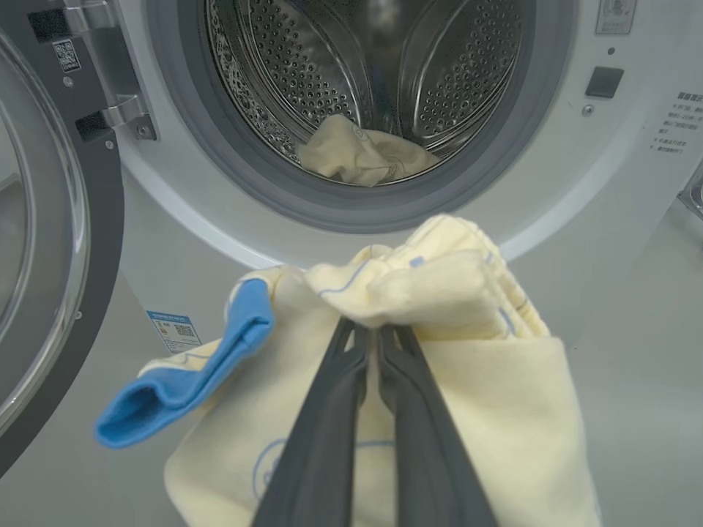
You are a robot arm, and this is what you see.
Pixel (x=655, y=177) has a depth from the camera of 0.278 meters.
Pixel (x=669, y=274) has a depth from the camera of 0.763 meters.
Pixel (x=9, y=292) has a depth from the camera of 0.260 meters.
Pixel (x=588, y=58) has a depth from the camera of 0.247 meters.
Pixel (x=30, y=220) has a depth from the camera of 0.261 meters.
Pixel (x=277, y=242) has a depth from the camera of 0.414 meters.
